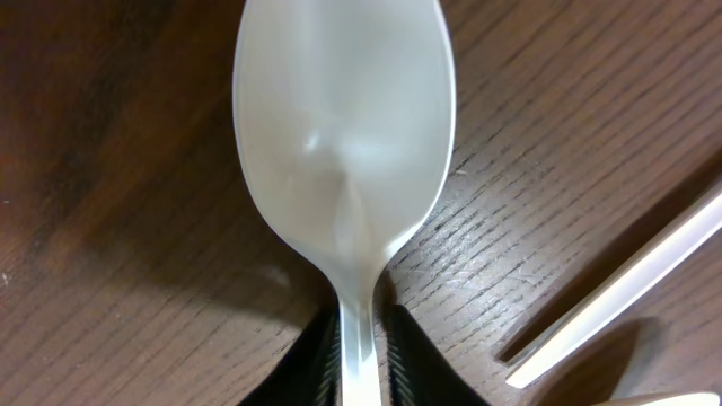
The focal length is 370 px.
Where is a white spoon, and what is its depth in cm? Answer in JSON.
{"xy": [344, 90], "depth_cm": 6.9}
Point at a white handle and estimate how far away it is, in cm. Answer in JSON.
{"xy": [695, 226], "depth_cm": 9.4}
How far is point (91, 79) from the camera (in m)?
0.07
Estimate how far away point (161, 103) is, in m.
0.07
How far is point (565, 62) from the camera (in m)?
0.07
